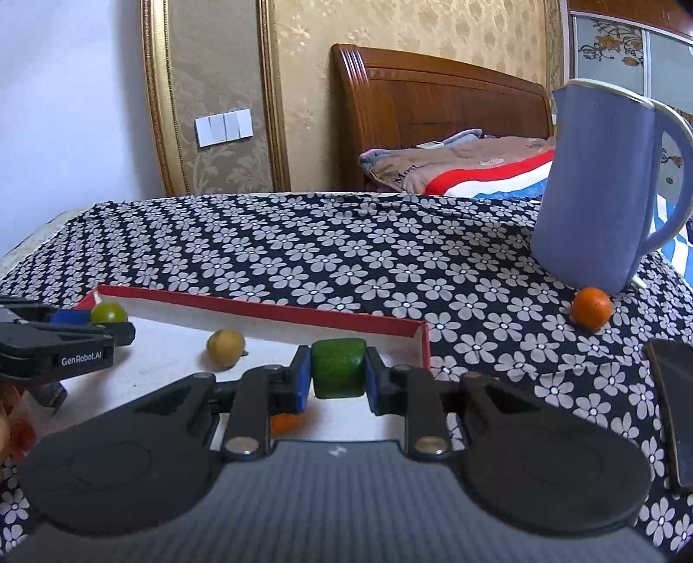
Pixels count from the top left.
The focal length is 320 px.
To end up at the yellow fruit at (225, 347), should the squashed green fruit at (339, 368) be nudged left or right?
left

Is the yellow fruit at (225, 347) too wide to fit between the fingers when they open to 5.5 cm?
no

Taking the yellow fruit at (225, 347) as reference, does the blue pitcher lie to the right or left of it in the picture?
right

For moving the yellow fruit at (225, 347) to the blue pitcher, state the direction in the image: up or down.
up

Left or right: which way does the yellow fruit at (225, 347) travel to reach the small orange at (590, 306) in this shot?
right

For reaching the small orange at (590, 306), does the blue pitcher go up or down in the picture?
down

